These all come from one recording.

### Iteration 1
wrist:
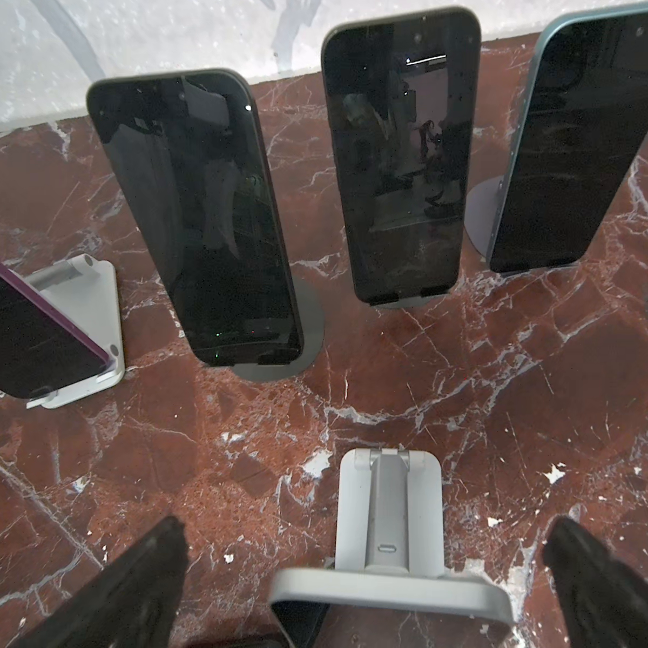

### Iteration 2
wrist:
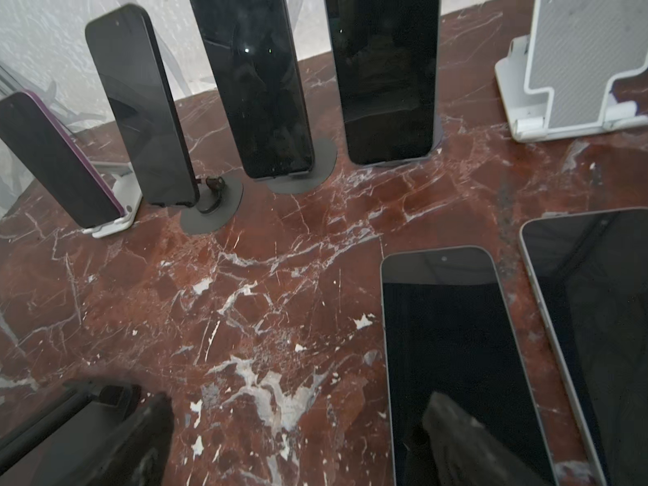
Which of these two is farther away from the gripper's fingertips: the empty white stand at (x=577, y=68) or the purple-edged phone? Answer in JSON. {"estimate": "purple-edged phone"}
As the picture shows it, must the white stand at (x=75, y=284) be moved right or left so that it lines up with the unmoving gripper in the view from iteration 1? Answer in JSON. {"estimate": "right"}
